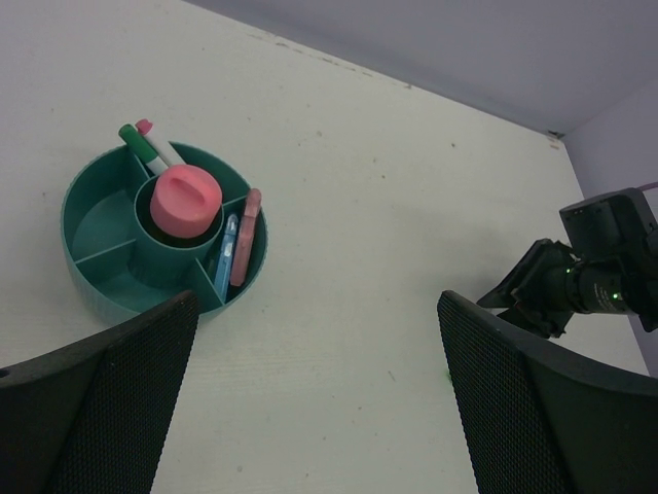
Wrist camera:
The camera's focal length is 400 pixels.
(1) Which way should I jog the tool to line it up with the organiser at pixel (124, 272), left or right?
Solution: left
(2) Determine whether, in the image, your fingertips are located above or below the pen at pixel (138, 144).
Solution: below
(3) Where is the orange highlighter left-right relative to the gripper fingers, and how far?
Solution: 2.3 in to the left
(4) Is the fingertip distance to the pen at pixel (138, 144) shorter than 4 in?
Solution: no
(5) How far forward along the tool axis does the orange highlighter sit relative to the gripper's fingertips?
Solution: 6.5 in
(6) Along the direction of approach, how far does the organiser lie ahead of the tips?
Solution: 5.1 in
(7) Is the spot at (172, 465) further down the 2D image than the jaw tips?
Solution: yes
